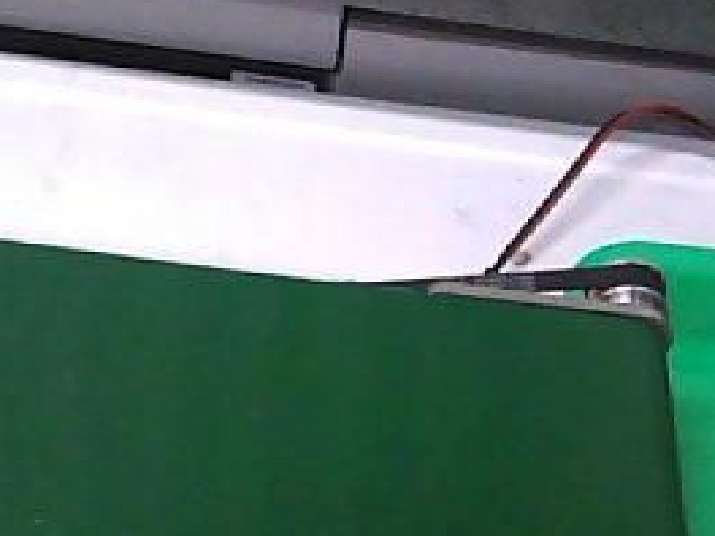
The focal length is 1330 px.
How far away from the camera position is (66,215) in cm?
52.9

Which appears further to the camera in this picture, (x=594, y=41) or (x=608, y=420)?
(x=594, y=41)

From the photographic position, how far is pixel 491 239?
0.546 meters

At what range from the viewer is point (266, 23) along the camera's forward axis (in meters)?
0.582

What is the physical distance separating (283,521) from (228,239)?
0.189 m

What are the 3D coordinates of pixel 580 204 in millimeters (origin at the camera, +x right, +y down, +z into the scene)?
(94, -27, 566)

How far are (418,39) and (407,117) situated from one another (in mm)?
35

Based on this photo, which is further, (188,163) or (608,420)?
(188,163)

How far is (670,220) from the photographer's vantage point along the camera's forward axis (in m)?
0.565

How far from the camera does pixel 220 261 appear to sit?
52.1 centimetres

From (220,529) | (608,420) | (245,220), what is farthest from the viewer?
(245,220)

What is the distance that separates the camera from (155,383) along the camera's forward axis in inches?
15.30

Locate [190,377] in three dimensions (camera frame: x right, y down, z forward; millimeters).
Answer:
(-49, 32, 392)

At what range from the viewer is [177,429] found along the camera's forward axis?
37.8 cm

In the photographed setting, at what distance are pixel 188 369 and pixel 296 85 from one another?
241 mm

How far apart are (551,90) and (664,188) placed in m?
0.066

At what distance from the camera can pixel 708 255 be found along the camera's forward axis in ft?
1.661

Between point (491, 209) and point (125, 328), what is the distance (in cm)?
20.5

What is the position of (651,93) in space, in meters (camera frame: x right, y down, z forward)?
(0.128, -0.076, 0.592)

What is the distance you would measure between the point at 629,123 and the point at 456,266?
12.8cm

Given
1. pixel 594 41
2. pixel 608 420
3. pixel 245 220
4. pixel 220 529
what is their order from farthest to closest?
1. pixel 594 41
2. pixel 245 220
3. pixel 608 420
4. pixel 220 529

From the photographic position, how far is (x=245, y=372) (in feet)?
1.299
